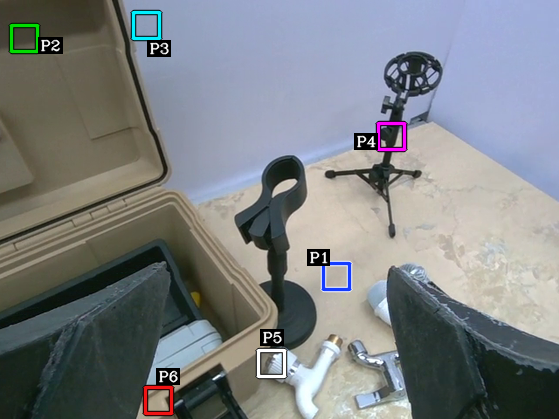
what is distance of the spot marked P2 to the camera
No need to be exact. 356 mm.
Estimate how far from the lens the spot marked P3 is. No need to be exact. 509 mm.
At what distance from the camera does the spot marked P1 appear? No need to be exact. 592 mm.
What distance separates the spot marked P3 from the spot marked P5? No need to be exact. 470 mm.
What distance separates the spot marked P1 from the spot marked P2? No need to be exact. 481 mm.
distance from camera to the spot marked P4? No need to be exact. 627 mm.
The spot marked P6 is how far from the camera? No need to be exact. 297 mm.
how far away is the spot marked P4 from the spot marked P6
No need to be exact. 515 mm.
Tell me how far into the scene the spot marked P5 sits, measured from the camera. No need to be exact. 464 mm.
